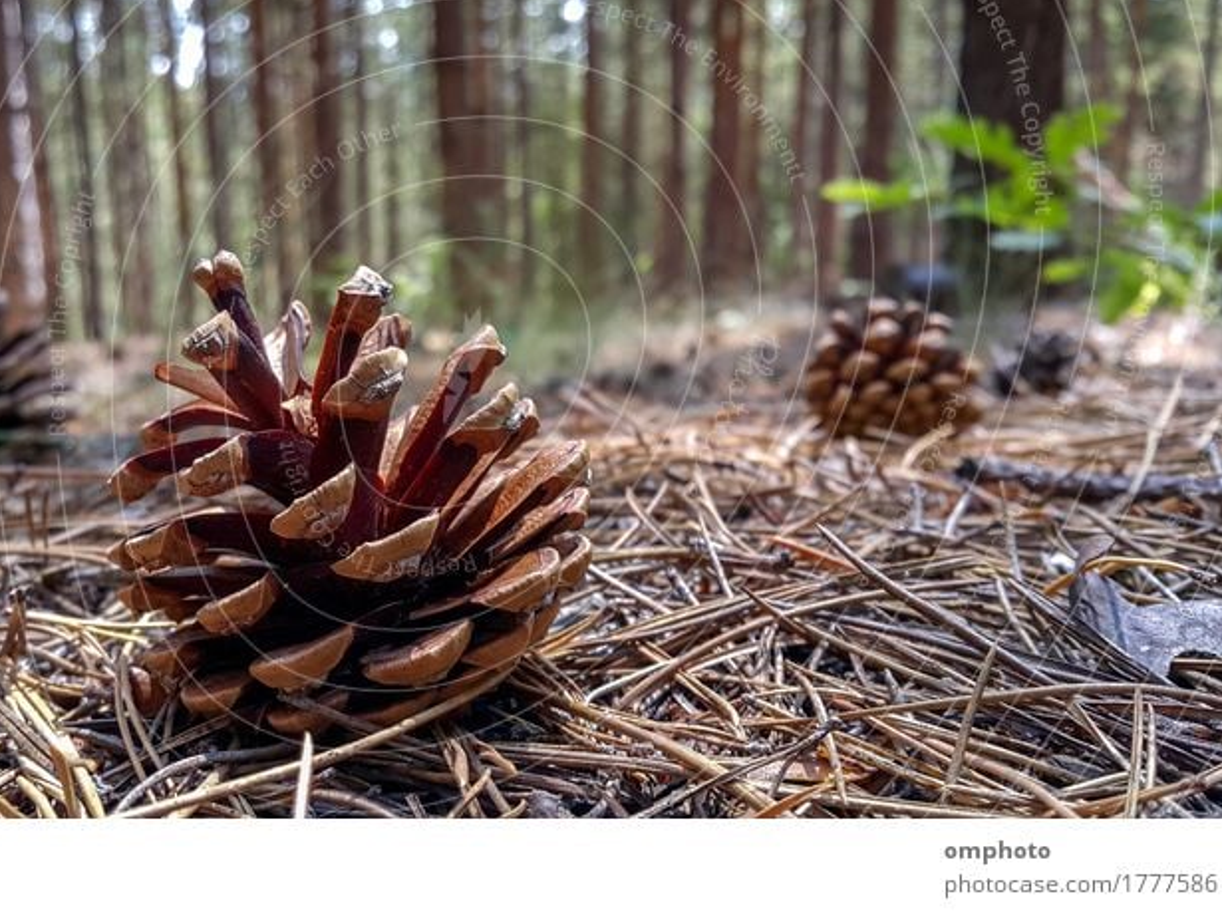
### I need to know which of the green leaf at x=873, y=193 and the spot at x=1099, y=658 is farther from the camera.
It would be the green leaf at x=873, y=193.

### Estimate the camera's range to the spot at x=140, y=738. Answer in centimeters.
The camera is 23.4 centimeters from the spot at x=140, y=738.

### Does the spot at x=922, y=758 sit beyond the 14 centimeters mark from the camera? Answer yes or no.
yes

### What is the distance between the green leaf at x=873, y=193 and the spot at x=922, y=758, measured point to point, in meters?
Best guess: 0.495 meters.

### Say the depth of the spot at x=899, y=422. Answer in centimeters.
Estimated at 47.0 centimeters.

